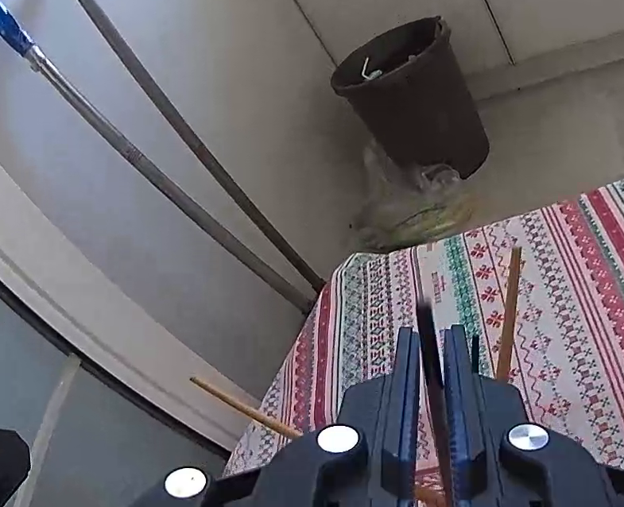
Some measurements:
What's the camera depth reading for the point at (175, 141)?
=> about 0.696 metres
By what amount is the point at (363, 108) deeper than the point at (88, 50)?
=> about 0.313 metres
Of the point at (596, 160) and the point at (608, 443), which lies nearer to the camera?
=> the point at (608, 443)
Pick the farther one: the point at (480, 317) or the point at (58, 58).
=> the point at (58, 58)
